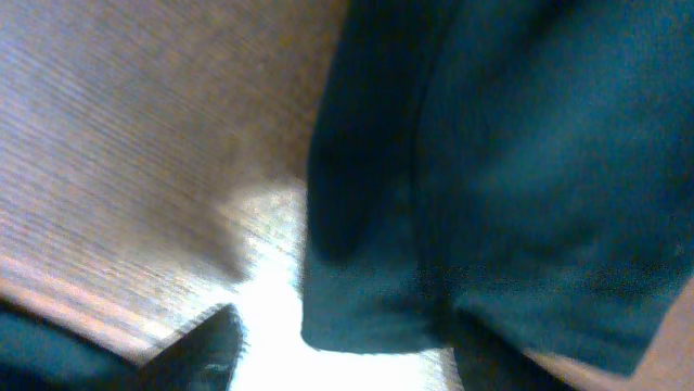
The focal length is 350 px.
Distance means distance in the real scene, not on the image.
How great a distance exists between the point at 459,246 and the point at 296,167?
0.178 ft

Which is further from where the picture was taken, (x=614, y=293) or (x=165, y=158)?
(x=614, y=293)

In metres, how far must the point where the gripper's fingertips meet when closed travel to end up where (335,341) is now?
0.026

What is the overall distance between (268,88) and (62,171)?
58 millimetres

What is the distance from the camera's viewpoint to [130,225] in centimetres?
9.8

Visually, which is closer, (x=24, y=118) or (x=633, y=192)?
(x=24, y=118)

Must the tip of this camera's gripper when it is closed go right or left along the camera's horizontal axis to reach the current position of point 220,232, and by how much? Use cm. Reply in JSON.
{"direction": "left", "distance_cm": 3.6}

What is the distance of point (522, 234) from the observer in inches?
4.31

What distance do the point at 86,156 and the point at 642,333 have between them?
196 millimetres

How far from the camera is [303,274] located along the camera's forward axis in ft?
0.359

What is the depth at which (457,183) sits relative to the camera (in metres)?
0.102

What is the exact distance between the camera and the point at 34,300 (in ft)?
0.323

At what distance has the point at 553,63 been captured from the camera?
0.314ft

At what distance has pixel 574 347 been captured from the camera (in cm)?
12.9

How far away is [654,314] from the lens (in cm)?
13.0

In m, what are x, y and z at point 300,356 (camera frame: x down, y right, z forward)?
(0.055, -0.015, 0.119)

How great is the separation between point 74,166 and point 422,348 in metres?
0.118

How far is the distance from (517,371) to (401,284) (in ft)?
0.156

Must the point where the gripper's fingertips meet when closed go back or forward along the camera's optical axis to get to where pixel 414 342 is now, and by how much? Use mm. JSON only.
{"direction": "forward", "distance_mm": 24}

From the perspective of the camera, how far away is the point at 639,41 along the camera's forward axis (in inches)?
3.80

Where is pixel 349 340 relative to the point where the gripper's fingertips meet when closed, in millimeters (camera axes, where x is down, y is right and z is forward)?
(13, 2, 21)

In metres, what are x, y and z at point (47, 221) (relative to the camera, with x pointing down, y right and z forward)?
(0.007, -0.080, 0.094)

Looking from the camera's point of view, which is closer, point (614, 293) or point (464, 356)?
point (464, 356)

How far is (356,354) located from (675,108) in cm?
12.6

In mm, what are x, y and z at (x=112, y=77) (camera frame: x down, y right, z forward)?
(-29, -58, 88)
